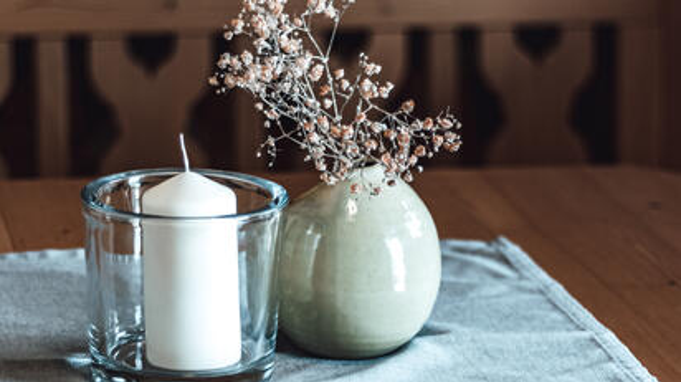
Operator: Give me the range from the camera to the glass holder rim. Use m. No need to be exact.
Robot: 1.4
Operator: Please work out how wide the green ceramic vase is. Use m. No need to be exact.
Robot: 0.1
Operator: how far away is the clear glass candle holder from the camera in this shot
Use m. No need to be exact.
Robot: 1.3
Operator: Is the white pillar candle small enough across to fit a 0.03m opening? Write 1 for yes and 0 for no.
Robot: 0
